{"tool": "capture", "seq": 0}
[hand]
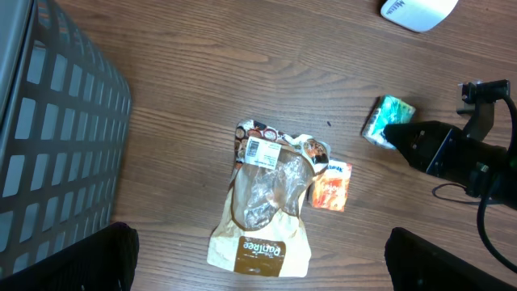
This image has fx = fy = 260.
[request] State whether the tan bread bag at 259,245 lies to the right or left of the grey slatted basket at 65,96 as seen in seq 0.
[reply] Right.
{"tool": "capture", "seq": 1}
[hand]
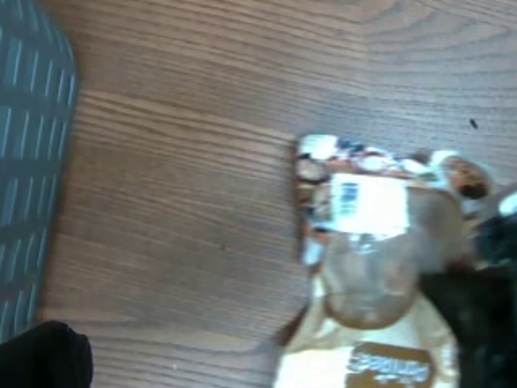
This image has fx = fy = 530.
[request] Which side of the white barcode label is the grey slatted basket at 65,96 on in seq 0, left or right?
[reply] Left.
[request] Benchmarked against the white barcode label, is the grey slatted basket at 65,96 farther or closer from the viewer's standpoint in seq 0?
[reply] Closer.
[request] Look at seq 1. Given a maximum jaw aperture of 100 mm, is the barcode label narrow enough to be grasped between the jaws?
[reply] Yep.
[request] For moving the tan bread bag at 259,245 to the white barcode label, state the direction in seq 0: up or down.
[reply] Up.
